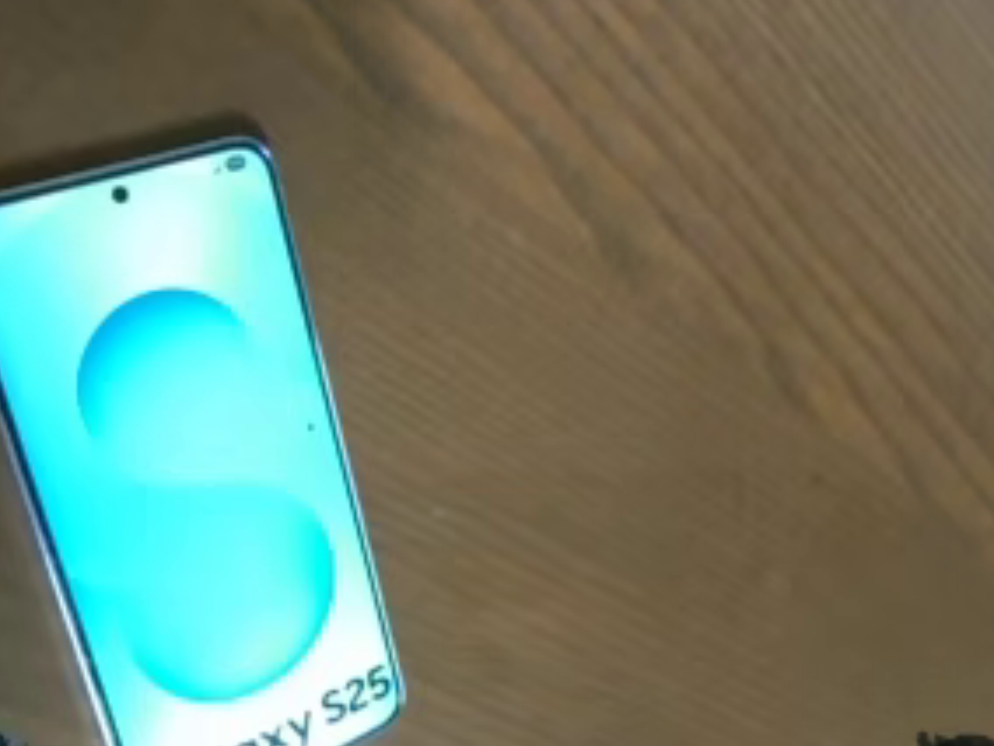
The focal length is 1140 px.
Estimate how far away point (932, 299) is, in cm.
41.1
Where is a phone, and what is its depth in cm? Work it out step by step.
Location: (124, 267)
Edges: (37, 528), (343, 452)
Apparent span = √((343 - 37)² + (528 - 452)²) = 315 px
Actual span ≈ 6.8 cm
Depth = focal length × actual span / apparent span = 1140 × 6.8 / 315 = 24.6 cm
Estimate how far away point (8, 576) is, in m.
0.23
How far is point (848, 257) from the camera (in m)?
0.38
